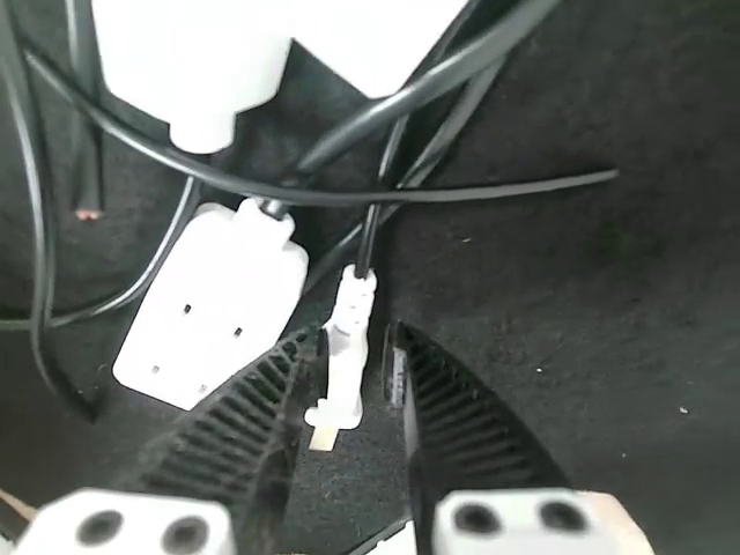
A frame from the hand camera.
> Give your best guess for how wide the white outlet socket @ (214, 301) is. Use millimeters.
29 millimeters.
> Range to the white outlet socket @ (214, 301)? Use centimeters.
11.5 centimeters.
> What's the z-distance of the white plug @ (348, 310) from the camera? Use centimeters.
11.8 centimeters.
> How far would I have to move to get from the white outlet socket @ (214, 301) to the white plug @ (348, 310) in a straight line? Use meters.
0.030 meters.
